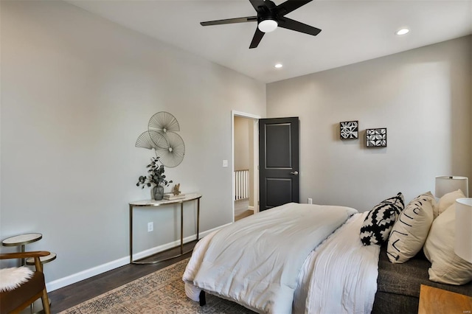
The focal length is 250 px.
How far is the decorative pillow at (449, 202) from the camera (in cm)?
181.9
